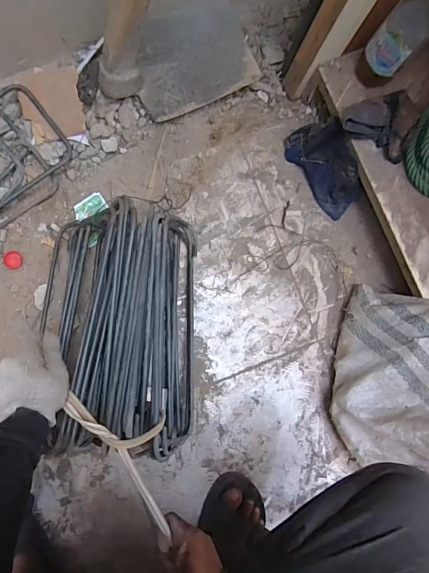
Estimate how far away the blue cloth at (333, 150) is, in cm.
63.0
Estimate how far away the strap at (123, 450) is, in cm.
47.3
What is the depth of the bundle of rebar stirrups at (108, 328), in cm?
56.6
